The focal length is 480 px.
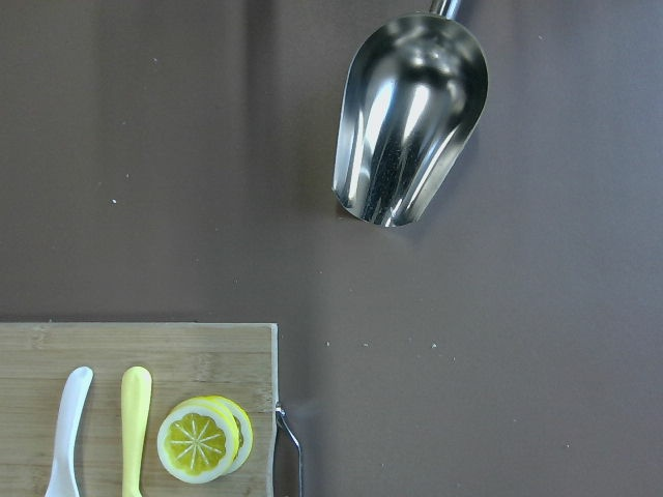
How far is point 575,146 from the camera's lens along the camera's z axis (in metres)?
0.357

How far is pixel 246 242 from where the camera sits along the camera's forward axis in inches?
14.84

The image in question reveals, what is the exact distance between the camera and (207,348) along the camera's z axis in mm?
361

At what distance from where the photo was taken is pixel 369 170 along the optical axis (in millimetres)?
350

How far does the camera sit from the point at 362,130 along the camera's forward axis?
1.129 ft

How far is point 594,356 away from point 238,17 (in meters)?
0.377

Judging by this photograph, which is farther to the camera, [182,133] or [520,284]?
[182,133]

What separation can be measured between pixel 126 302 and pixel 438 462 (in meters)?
0.272

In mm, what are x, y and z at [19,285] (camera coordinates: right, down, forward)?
(-257, 31, 391)

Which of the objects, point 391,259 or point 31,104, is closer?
point 391,259

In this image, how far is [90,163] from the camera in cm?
38.9

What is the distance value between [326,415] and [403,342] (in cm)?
8.2

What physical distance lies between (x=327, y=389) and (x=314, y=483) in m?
0.072

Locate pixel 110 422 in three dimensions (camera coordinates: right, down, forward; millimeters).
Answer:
(-169, 134, 364)

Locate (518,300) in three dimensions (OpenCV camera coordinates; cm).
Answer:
(13.9, 4.0, 35.9)

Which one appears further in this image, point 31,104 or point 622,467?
point 31,104

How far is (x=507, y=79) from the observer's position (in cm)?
36.3

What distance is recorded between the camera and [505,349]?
359 mm

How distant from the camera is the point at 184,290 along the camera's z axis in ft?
1.246

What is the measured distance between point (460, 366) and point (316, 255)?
13.8 cm

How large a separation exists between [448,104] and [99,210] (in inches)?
11.14
